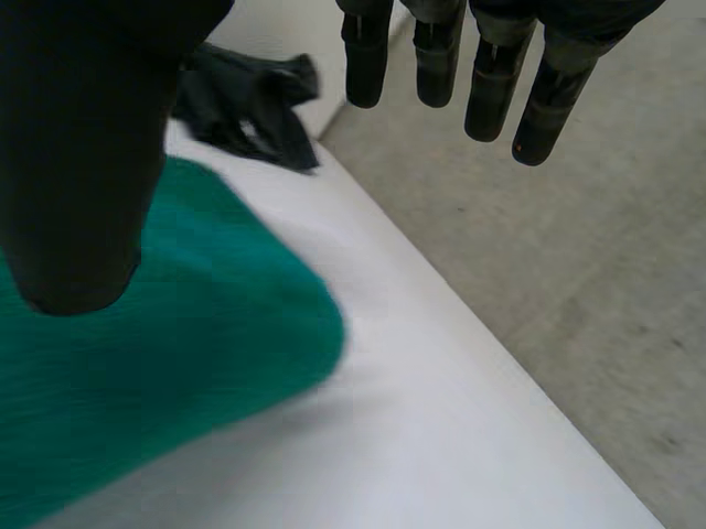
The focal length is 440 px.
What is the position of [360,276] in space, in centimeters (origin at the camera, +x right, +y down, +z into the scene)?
(1.2, 1.7, 47.9)

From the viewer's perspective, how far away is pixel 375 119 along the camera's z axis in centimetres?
86.4

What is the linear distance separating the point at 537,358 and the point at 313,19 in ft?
2.152

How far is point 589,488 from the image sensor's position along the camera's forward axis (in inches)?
17.57

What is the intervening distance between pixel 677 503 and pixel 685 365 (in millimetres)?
163

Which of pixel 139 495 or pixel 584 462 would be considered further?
pixel 584 462

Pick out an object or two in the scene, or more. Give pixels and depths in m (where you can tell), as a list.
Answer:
- dark garment [248, 99]: 0.488 m
- green cloth [145, 343]

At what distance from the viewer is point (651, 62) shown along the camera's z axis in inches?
23.20

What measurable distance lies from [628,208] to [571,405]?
27.9cm

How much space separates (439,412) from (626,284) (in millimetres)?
376

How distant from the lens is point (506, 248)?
67.5cm

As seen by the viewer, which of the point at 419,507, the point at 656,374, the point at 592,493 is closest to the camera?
the point at 419,507

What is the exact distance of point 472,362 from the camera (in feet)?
1.671

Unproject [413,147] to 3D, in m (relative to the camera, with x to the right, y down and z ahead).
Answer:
(0.118, -0.210, 0.803)

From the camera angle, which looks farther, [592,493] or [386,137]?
[386,137]

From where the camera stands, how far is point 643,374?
21.63 inches

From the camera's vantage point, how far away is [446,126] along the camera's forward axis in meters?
0.767

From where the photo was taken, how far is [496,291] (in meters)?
0.676
